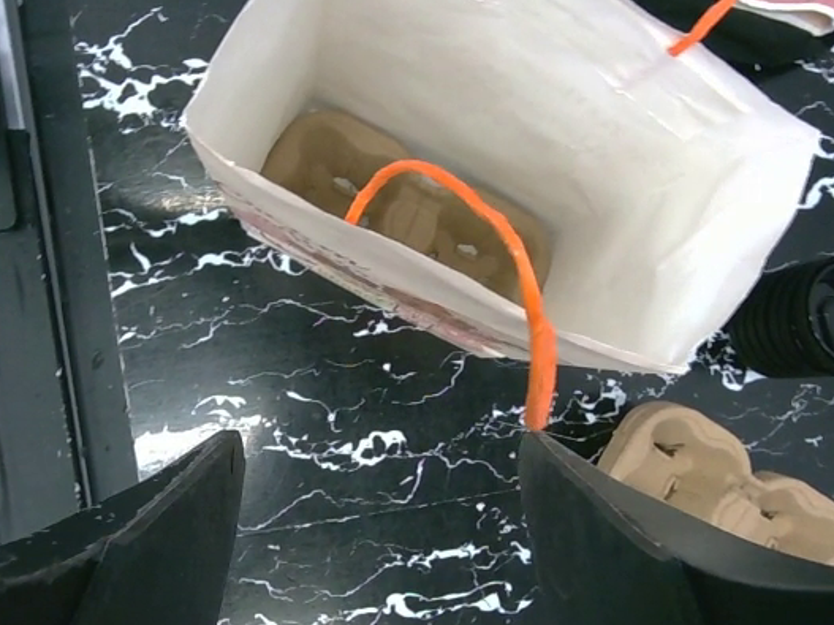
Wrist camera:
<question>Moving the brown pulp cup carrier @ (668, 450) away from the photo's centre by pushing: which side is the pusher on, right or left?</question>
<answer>left</answer>
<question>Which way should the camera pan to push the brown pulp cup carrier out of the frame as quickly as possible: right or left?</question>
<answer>left</answer>
